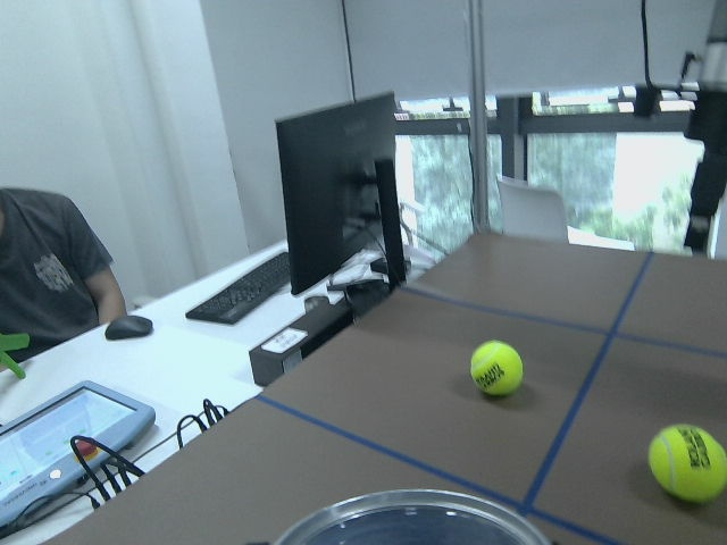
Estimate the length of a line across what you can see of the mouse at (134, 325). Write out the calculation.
True span ≈ 9.7 cm
Edge pixels: (106, 329), (151, 323)
Apparent span = √((151 − 106)² + (329 − 323)²) = 45 px
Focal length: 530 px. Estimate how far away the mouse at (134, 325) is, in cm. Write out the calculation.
Distance from the camera = focal length × true span / apparent span = 530 × 9.7 / 45 = 114.2 cm
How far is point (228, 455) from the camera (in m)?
0.64
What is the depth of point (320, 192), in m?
1.00
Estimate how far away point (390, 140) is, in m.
1.27
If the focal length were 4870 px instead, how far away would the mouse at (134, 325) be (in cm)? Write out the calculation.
Distance from the camera = focal length × true span / apparent span = 4870 × 9.7 / 45 = 1049.8 cm
